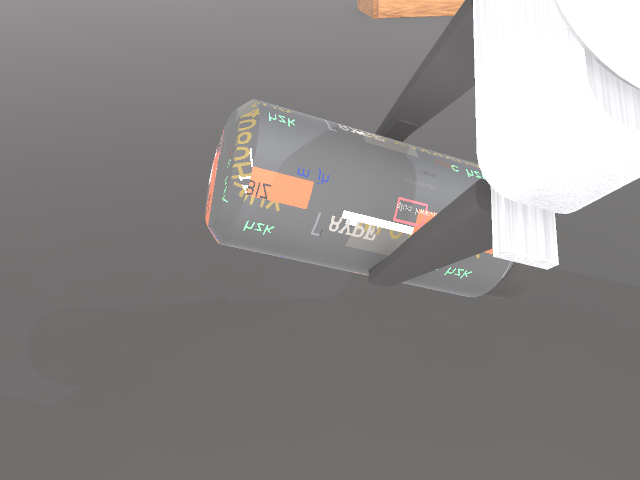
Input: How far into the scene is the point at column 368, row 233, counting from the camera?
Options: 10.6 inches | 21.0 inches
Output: 10.6 inches
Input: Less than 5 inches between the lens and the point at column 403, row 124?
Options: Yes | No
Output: No
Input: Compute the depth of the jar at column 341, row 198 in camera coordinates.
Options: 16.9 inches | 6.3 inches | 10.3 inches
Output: 10.3 inches
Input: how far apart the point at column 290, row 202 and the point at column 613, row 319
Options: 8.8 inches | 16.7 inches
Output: 8.8 inches
